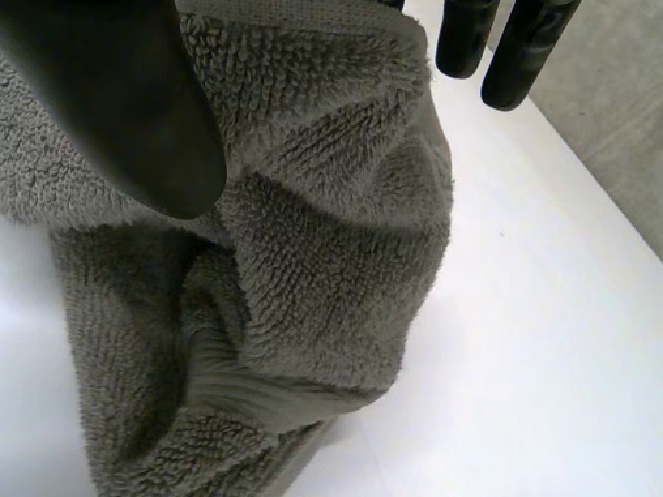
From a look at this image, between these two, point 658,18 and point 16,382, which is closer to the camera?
point 16,382

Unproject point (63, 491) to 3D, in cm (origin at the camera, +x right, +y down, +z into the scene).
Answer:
(-10.6, 9.6, 20.0)

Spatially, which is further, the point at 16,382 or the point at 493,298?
the point at 493,298

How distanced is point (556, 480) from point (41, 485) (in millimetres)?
307

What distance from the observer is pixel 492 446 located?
337mm

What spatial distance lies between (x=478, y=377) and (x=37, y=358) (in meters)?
0.272

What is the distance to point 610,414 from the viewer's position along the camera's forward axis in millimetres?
416

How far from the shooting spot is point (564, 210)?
566mm

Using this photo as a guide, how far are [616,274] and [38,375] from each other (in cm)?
53.1

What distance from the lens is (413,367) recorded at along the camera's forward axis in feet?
1.106

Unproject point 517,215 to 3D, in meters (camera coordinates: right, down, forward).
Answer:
(0.177, -0.032, 0.502)

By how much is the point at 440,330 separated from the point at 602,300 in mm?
220

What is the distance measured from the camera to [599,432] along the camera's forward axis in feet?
1.308

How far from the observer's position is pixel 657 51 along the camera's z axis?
625 mm

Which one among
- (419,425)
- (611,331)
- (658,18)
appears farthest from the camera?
(658,18)

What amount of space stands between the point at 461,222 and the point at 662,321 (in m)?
0.256

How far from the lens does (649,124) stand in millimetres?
634

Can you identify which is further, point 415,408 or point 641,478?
point 641,478

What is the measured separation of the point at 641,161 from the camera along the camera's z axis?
64.2 centimetres

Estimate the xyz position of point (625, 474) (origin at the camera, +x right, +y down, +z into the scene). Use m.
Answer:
(0.212, 0.162, 0.390)

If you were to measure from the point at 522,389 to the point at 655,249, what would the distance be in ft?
1.219

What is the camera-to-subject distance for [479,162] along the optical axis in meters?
0.525

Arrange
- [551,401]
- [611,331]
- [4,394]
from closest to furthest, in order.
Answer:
[4,394]
[551,401]
[611,331]
